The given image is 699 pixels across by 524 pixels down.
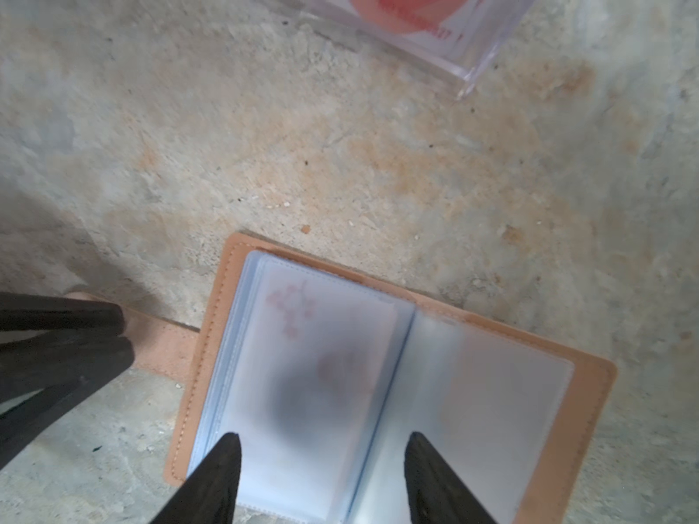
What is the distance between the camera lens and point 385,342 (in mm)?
123

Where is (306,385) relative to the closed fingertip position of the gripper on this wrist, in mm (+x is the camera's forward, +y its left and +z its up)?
(27, 9, 8)

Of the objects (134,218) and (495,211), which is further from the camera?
(495,211)

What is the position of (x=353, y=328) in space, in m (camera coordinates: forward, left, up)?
(0.121, -0.001, -0.026)

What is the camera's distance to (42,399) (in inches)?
3.20

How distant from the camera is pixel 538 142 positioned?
0.439ft

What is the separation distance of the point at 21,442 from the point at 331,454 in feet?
0.35

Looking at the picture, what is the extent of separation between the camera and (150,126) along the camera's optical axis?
0.368 ft

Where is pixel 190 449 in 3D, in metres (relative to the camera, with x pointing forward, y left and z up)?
(0.117, 0.069, -0.076)

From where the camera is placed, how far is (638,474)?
0.15 m

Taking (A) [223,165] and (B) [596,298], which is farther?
(B) [596,298]

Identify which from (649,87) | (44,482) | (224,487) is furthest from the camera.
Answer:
(649,87)

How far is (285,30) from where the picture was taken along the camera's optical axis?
11.8cm

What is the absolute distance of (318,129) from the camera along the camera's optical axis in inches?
4.77

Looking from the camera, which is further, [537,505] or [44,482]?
[537,505]

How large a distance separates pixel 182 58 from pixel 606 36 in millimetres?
169

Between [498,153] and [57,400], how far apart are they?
0.18m

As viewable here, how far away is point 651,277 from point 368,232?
127mm

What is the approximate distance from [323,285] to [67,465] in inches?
5.24

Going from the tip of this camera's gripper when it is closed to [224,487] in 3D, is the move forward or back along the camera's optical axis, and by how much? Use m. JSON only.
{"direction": "back", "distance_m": 0.020}

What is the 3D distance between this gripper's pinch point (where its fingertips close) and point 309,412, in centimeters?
2.8

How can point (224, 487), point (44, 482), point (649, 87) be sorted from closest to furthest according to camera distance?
1. point (224, 487)
2. point (44, 482)
3. point (649, 87)

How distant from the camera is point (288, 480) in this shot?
0.12 meters

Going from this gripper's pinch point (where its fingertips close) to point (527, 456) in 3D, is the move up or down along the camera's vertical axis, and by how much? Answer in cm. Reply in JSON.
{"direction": "down", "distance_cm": 2.6}

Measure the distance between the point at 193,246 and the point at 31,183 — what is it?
0.07 meters

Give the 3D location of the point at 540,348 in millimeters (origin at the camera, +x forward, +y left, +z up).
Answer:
(137, -83, -36)

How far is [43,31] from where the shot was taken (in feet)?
0.35
